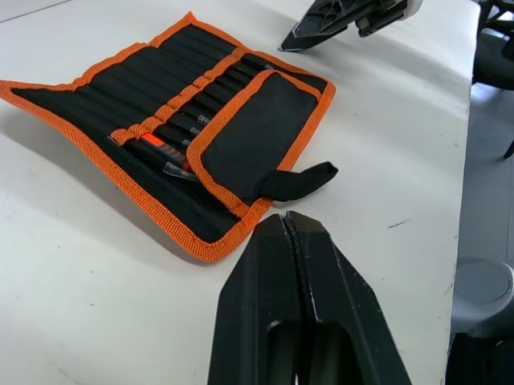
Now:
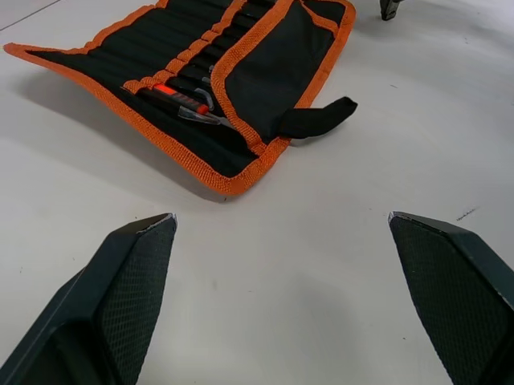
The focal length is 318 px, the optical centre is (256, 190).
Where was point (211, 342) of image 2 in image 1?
[182, 294]
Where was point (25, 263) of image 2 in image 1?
[28, 214]
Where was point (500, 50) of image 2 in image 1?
[460, 91]
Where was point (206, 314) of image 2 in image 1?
[180, 271]
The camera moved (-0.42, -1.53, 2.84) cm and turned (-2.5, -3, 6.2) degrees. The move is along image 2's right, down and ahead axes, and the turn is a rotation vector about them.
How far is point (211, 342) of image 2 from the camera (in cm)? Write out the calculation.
In image 1: (182, 294)
Lens distortion: small
With the camera's turn undone = (182, 294) rotated by (2.5, 3, -6.2) degrees = (211, 284)
Disparity in y = 284 - 342 = -58 px
Pixels from centre = 284 - 190 = 94 px
Depth = (focal length · move down - pixels from centre · move ahead) / disparity = (318 · (-1.53) - 94 · 2.84) / (-58) = (-486.54 - 266.96) / (-58) = -753.5 / (-58) = 13.0 cm
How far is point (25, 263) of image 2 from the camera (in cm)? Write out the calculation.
In image 1: (28, 214)
Lens distortion: small
With the camera's turn undone = (28, 214) rotated by (2.5, 3, -6.2) degrees = (56, 222)
Disparity in y = 222 - 263 = -41 px
Pixels from centre = 222 - 190 = 32 px
Depth = (focal length · move down - pixels from centre · move ahead) / disparity = (318 · (-1.53) - 32 · 2.84) / (-41) = (-486.54 - 90.88) / (-41) = -577.42 / (-41) = 14.1 cm
